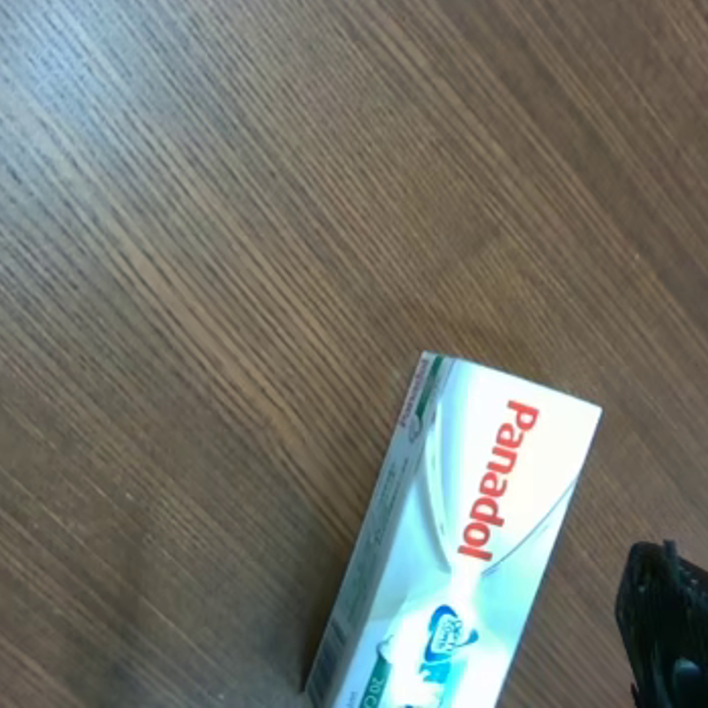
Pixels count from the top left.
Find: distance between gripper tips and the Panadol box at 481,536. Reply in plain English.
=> From the end effector fingertips to the Panadol box at 481,536 it is 4 inches.
